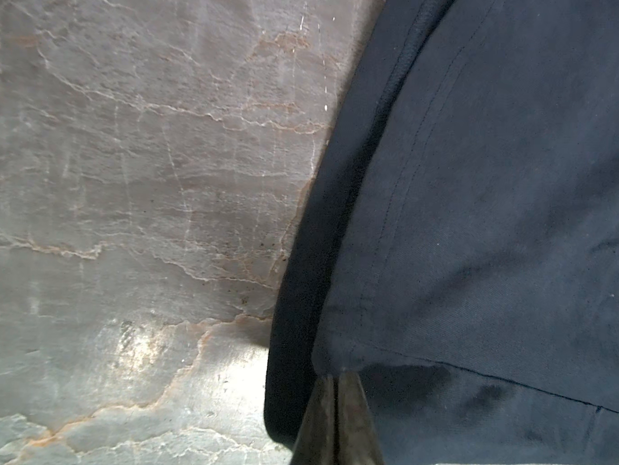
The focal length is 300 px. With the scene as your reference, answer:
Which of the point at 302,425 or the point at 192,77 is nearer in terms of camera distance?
the point at 302,425

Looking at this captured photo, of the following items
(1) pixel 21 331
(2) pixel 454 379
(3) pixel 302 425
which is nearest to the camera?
(3) pixel 302 425

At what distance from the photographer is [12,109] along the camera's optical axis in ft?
0.381

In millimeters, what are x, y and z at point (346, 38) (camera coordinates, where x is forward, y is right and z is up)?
(138, 18, 84)

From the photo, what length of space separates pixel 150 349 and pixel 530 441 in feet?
0.673

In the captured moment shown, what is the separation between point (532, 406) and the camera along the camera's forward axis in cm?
16.2

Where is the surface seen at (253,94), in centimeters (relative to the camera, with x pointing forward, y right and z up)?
(13.2, -2.3, 5.5)

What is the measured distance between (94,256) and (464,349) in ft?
0.546

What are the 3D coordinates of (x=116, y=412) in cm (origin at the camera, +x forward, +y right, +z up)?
(12.9, -7.5, -6.6)

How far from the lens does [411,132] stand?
139mm

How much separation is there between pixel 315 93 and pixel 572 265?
0.159 metres

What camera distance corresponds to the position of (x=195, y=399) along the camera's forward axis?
0.135 meters

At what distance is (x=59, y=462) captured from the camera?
0.413 feet

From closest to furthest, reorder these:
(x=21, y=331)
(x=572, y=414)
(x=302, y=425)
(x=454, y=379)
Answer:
(x=302, y=425), (x=21, y=331), (x=454, y=379), (x=572, y=414)

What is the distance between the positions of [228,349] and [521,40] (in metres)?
0.193

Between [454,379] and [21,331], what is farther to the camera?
[454,379]

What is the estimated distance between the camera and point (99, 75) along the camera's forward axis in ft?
0.395

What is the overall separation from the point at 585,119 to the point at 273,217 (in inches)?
6.70

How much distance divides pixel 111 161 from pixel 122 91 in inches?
1.00

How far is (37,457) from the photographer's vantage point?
124 mm

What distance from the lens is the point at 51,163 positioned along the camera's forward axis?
0.119m

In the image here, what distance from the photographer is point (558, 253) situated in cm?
14.7

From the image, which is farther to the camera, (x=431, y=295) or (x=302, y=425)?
(x=431, y=295)
